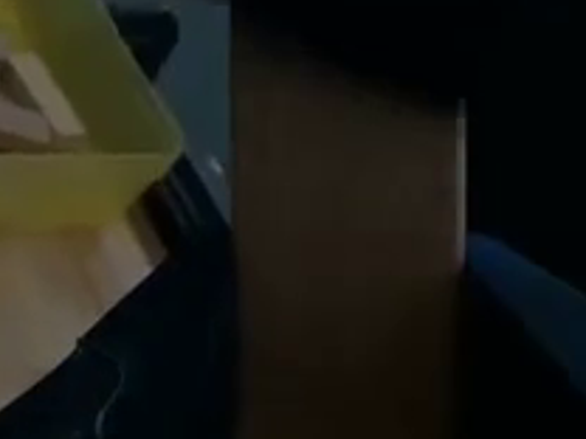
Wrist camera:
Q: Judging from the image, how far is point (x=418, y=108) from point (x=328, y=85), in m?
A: roughly 0.010m
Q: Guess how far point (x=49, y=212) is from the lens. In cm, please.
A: I'd estimate 49.3cm.
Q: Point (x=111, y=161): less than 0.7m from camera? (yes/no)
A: yes
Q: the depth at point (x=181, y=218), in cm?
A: It's about 56.6cm away.
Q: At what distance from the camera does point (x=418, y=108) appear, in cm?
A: The camera is 9.4cm from point (x=418, y=108).
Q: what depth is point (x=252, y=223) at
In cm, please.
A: I'd estimate 9.6cm.
